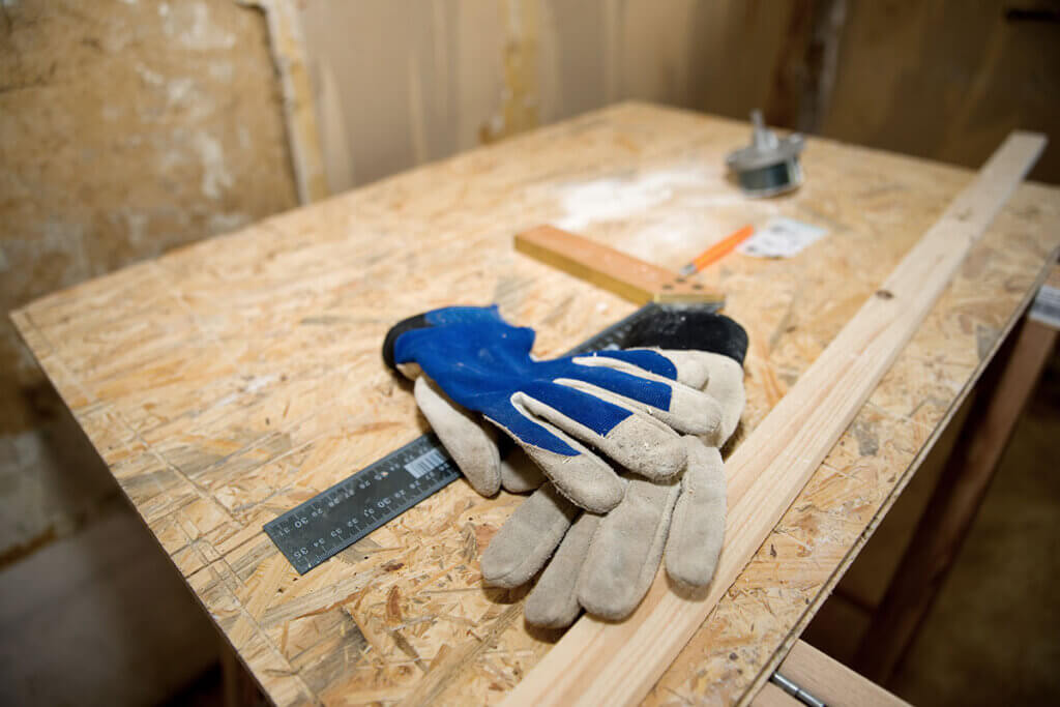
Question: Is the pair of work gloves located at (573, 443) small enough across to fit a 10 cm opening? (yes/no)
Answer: No

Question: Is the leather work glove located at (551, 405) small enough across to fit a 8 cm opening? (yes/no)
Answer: No

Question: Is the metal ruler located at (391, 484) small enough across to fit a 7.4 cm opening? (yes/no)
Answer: Yes

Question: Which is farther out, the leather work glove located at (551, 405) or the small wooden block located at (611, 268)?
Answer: The small wooden block

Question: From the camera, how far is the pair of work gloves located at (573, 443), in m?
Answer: 0.443 m

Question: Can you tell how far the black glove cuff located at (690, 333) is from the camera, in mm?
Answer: 554 mm

